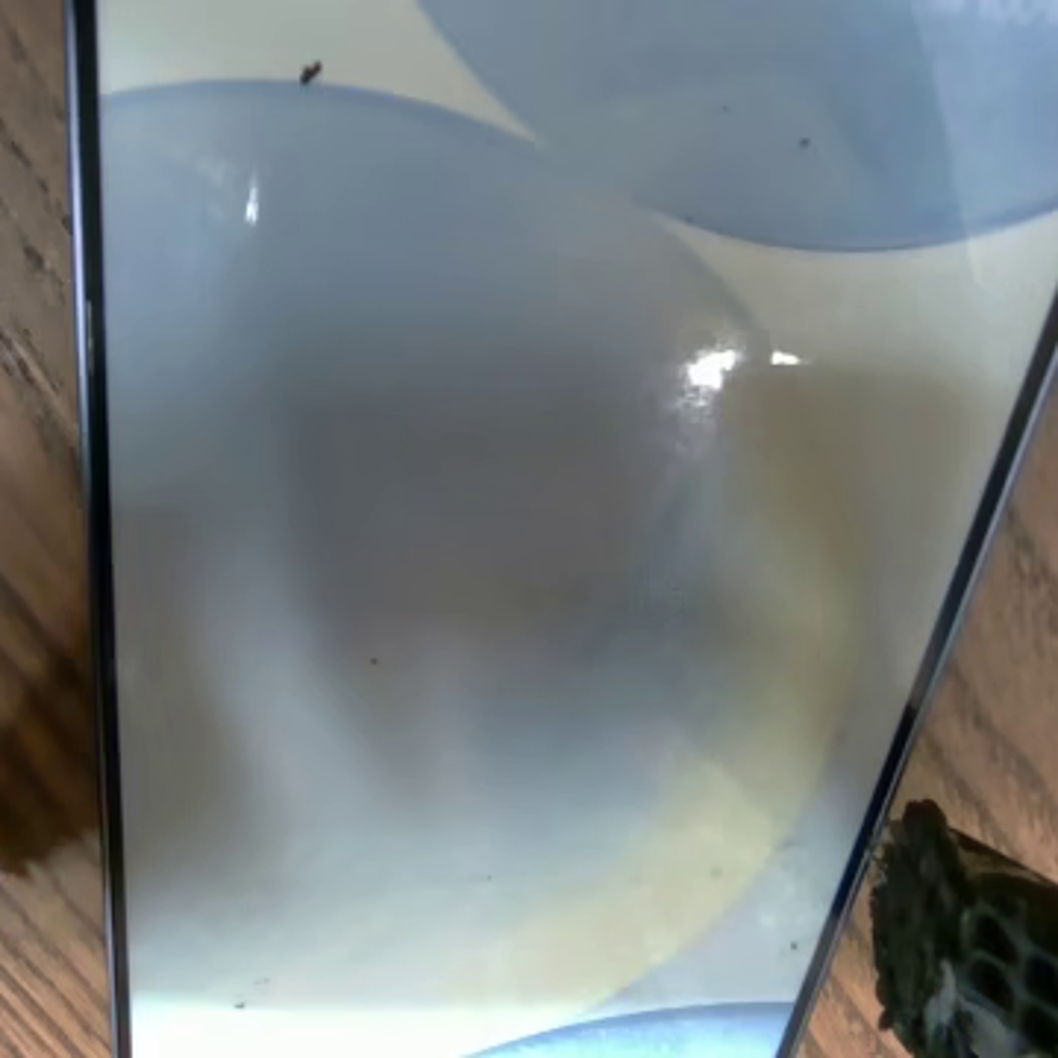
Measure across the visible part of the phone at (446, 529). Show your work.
Real size ≈ 8.4 cm
Endpoints: (92, 529), (991, 529)
Apparent size = 991 - 92 = 899 px
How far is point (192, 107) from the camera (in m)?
0.072
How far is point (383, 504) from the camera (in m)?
0.084
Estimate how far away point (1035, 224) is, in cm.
7.9
